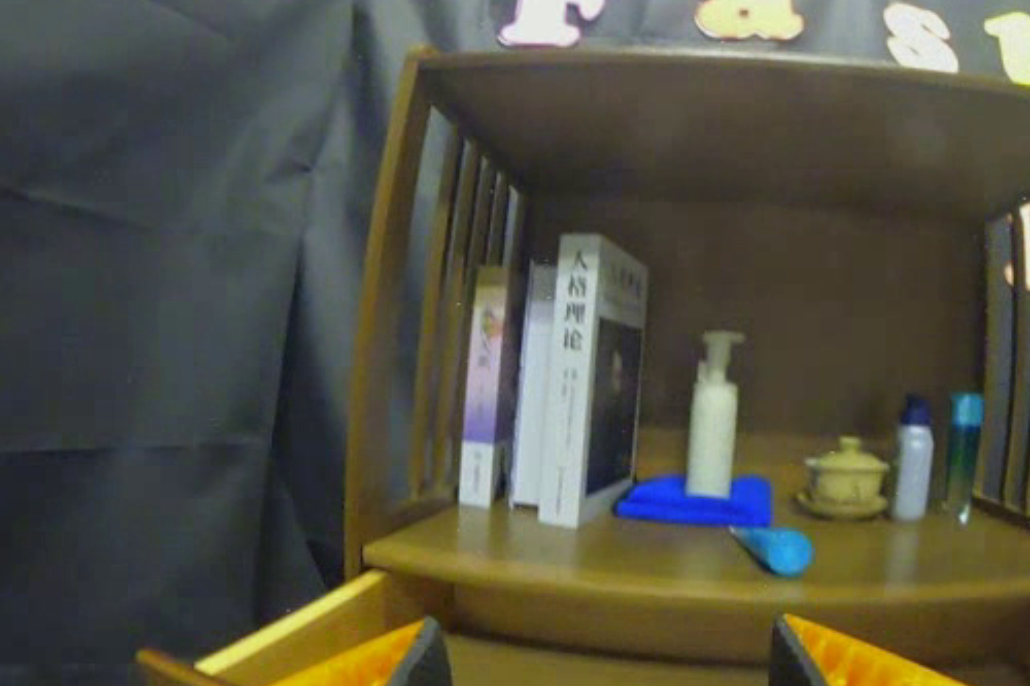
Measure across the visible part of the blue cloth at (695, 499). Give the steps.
Physical size ≈ 13.6 cm
Edge pixels: (621, 498), (771, 502)
Apparent size = √((771 - 621)² + (502 - 498)²) = 150 px
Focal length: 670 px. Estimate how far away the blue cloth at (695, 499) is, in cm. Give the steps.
Depth = focal length × physical size / apparent size = 670 × 13.6 / 150 = 60.7 cm
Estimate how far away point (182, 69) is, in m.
0.840
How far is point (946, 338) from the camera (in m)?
0.692
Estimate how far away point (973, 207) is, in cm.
62.2
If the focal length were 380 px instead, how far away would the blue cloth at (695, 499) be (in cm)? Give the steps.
Depth = focal length × physical size / apparent size = 380 × 13.6 / 150 = 34.5 cm
